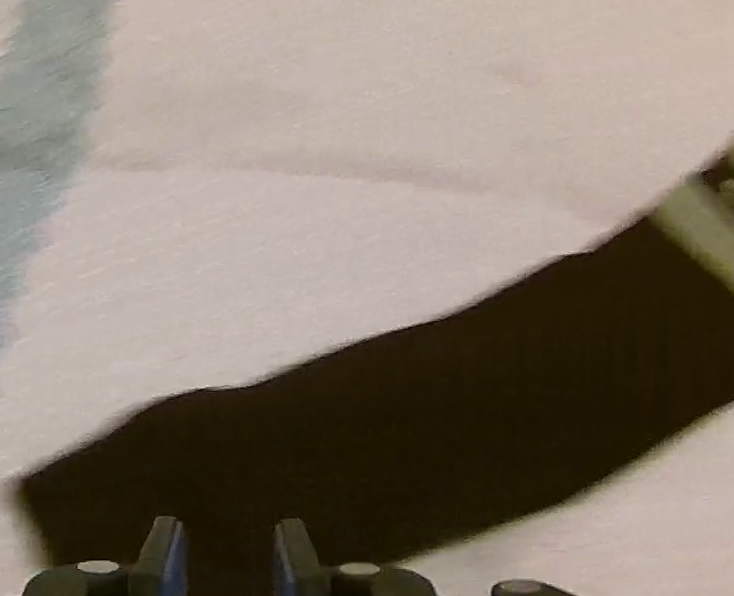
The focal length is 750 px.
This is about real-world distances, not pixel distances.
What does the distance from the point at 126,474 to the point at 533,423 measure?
0.552 ft

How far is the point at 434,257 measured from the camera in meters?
0.349

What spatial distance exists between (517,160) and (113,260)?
0.218 metres

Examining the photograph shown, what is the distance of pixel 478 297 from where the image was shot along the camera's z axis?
342 millimetres

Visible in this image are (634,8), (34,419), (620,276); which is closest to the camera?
(34,419)

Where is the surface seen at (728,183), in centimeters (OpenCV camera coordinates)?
(22.9, -7.6, 42.9)

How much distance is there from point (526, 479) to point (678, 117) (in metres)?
0.286

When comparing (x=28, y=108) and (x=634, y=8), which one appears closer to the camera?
(x=28, y=108)

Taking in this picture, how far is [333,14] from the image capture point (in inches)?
17.09

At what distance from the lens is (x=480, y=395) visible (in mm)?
311

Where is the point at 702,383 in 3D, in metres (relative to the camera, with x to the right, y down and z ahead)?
(0.167, 0.037, 0.342)

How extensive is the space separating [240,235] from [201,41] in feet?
0.462

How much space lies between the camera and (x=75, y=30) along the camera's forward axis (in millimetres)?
388

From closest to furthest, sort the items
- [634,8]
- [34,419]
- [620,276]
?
[34,419], [620,276], [634,8]

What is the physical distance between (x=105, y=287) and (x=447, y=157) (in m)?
0.187

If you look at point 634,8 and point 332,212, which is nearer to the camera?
point 332,212

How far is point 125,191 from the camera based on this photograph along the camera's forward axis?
333 mm

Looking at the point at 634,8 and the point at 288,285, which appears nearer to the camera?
the point at 288,285

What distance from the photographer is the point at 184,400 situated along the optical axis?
0.924ft

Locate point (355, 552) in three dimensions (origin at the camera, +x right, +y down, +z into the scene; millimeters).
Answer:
(-3, 93, 263)

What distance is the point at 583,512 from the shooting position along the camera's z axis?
0.294 meters

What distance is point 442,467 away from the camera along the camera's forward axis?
290 millimetres

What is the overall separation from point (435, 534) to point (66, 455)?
14.4cm
